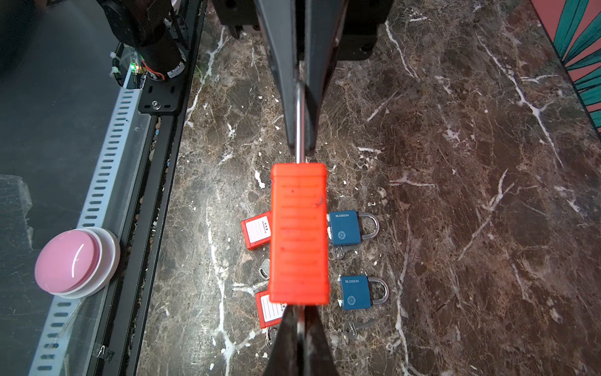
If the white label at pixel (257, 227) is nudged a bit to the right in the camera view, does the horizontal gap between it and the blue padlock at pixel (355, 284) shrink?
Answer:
yes
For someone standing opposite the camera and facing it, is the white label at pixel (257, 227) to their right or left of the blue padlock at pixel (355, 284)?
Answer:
right
